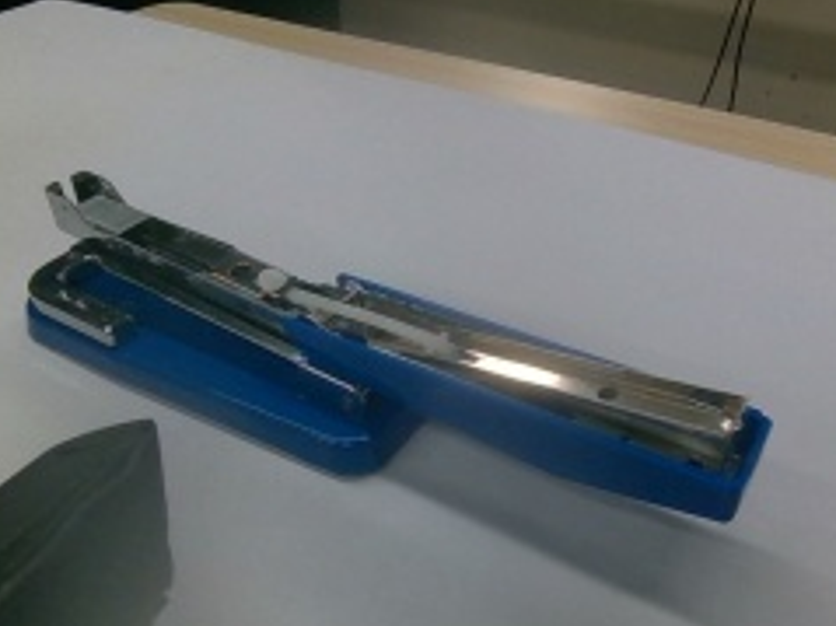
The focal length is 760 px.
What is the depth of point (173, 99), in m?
0.38
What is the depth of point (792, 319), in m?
0.24
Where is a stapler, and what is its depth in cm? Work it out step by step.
Location: (313, 365)
Endpoints: (351, 474), (412, 296)
Span in the image = √((412 − 351)² + (474 − 296)²) = 188 px
Physical span ≈ 4.7 cm
Distance from the camera = focal length × physical span ÷ span in the image = 760 × 4.7 ÷ 188 = 19.0 cm
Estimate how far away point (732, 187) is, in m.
0.30
